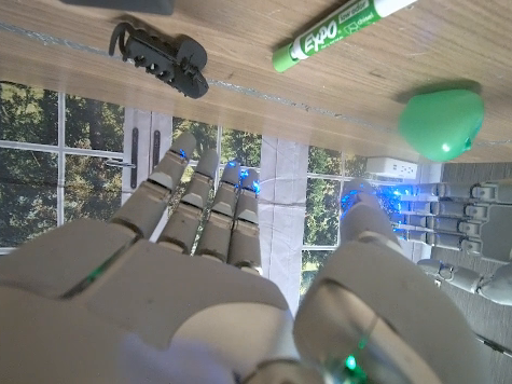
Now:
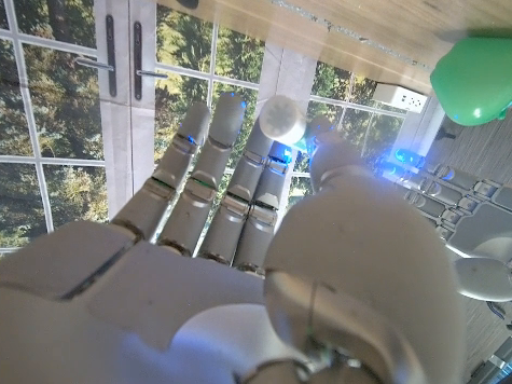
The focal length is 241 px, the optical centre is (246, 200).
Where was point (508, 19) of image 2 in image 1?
[438, 74]
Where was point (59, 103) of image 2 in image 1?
[87, 197]
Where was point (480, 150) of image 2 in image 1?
hidden
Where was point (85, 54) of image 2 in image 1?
[114, 157]
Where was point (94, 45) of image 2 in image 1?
[121, 150]
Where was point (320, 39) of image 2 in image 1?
[307, 123]
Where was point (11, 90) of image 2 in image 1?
[49, 190]
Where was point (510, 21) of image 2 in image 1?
[440, 75]
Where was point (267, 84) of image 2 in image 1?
[267, 168]
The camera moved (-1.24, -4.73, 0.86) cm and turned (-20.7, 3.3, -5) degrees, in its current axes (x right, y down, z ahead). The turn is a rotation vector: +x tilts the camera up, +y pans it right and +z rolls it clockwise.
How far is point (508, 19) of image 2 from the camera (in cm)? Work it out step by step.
In image 1: (438, 74)
Lens distortion: small, but non-square pixels can throw off triangulation
Depth by eye ≈ 18.4 cm
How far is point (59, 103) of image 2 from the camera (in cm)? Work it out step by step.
In image 1: (87, 197)
Lens distortion: small, but non-square pixels can throw off triangulation
Depth by eye ≈ 44.9 cm
